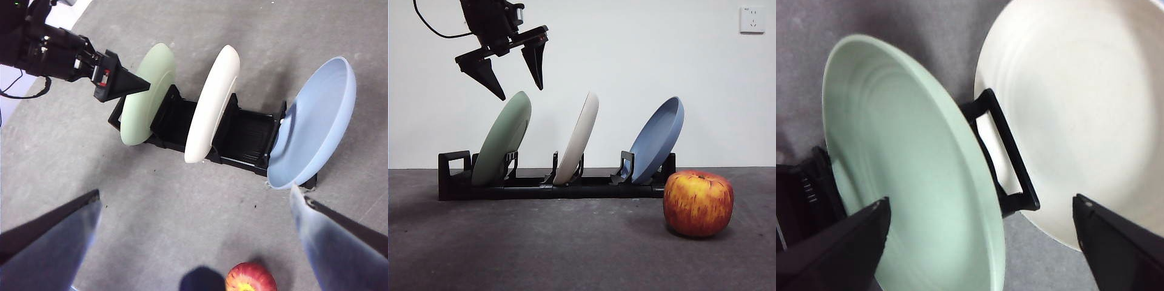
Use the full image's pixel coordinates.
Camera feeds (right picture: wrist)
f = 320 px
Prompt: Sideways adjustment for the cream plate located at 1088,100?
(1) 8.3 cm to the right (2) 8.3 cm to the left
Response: 1

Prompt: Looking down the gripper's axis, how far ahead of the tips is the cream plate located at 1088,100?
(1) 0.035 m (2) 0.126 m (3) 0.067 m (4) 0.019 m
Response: 2

